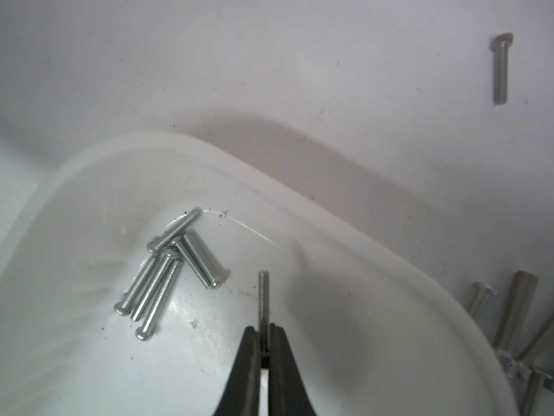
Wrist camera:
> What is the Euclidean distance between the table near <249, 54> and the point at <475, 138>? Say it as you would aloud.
fourteen centimetres
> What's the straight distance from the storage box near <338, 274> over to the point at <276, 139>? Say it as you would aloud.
eight centimetres
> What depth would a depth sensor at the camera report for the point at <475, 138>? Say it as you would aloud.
fourteen centimetres
